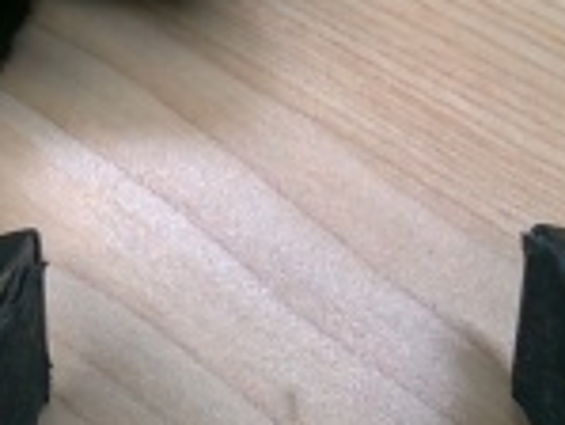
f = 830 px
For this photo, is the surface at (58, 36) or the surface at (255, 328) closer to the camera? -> the surface at (255, 328)
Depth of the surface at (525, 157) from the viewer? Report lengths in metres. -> around 0.13 metres
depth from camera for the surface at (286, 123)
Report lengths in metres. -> around 0.13 metres
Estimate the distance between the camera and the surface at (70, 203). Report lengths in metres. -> around 0.12 metres
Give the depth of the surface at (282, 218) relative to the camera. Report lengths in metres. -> around 0.12 metres
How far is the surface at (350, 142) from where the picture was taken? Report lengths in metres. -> around 0.13 metres
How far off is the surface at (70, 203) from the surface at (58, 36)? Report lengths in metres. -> around 0.03 metres
